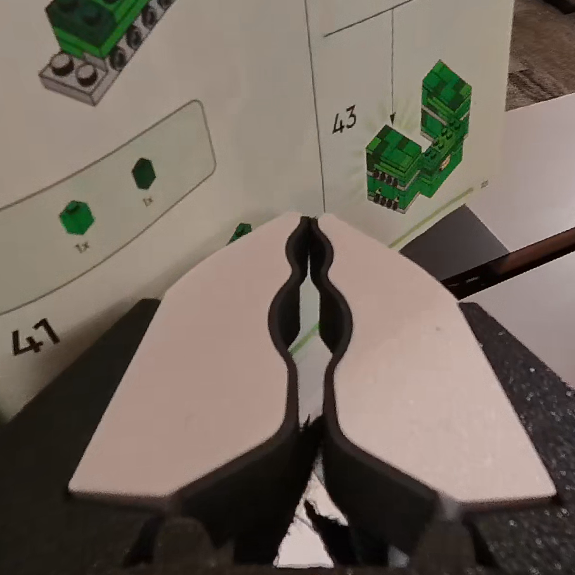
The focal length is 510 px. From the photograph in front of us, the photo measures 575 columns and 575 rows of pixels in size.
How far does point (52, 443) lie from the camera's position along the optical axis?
0.07m

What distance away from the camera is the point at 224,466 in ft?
0.23

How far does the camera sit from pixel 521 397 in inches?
3.01

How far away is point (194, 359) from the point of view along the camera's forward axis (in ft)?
0.28

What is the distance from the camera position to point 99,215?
0.09 m

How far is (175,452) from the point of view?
7.1 cm

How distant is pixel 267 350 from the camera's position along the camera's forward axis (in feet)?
0.28

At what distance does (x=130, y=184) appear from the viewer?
9.3cm

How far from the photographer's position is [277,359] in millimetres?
84
